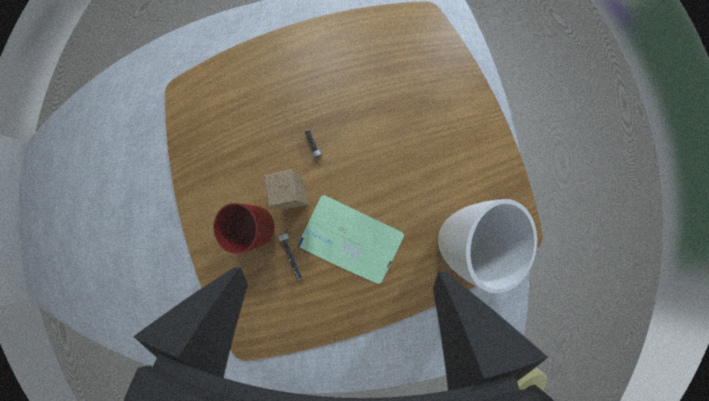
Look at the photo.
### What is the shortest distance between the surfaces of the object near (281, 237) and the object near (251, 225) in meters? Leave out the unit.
0.005

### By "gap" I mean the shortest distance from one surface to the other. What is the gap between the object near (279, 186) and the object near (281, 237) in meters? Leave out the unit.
0.022

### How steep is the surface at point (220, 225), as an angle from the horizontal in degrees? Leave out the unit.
90

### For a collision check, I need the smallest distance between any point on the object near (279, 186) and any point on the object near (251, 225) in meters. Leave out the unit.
0.015

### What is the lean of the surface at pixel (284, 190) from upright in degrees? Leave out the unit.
90

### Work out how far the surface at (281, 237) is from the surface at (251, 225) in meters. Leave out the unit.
0.033

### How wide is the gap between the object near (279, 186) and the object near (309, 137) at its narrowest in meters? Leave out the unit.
0.022

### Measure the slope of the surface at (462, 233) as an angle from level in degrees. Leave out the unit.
89

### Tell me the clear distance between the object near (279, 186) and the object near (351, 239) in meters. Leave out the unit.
0.008

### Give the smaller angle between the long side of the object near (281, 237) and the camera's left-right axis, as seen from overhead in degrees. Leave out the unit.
68

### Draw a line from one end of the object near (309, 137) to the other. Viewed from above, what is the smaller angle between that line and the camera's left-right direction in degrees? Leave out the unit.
66

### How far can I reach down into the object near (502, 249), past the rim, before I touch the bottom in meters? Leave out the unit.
0.074

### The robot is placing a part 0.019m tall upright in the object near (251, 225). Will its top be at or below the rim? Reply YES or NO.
YES

